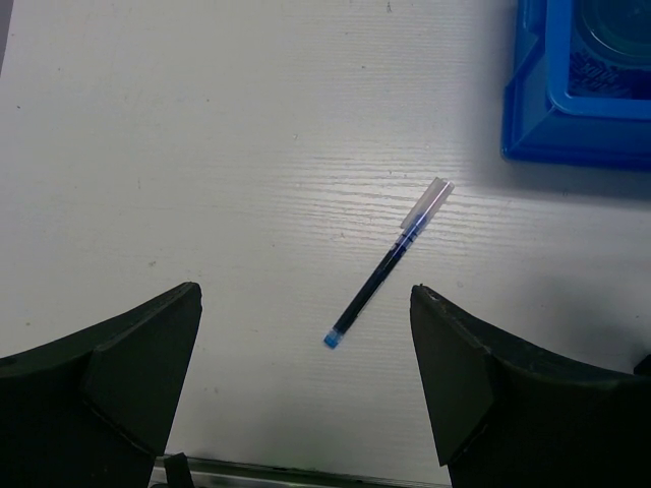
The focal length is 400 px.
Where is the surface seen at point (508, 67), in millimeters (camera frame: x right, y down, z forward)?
(140, -133, 292)

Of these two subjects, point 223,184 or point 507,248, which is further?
point 223,184

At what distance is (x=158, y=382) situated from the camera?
0.368 feet

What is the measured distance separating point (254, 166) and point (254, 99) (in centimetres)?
5.4

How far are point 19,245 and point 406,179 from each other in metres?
0.304

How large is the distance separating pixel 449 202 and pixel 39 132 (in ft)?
1.080

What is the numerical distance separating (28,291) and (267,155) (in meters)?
0.213

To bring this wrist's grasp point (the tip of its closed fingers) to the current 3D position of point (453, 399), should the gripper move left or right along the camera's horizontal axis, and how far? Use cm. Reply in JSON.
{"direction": "right", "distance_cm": 4.0}

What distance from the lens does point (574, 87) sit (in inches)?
9.71

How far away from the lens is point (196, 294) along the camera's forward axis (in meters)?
0.150

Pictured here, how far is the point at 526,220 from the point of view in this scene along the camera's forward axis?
27.7 cm

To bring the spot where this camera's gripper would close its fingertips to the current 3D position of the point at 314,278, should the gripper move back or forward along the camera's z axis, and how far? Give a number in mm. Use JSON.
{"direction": "forward", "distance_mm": 137}

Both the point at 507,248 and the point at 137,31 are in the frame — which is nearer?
the point at 507,248

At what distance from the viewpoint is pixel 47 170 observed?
1.042 feet

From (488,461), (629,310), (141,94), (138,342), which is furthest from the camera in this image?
(141,94)

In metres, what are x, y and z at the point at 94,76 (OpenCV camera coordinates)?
(-0.183, -0.140, 0.324)

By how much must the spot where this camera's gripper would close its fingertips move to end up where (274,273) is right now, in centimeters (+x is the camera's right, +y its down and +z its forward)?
(-2.6, 0.2, 14.0)

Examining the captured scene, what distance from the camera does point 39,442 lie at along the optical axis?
0.066m

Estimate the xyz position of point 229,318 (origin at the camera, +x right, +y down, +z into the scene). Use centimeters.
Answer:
(-6.4, 5.1, 28.8)

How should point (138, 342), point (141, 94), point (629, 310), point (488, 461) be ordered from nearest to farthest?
point (488, 461) → point (138, 342) → point (629, 310) → point (141, 94)

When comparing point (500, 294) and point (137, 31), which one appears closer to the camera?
point (500, 294)

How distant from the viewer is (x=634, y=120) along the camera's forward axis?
199 mm

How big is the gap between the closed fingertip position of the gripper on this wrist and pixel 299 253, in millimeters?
141

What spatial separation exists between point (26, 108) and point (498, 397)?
399 mm

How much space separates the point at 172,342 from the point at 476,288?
0.711ft

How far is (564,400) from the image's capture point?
0.180 feet

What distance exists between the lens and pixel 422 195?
0.286 meters
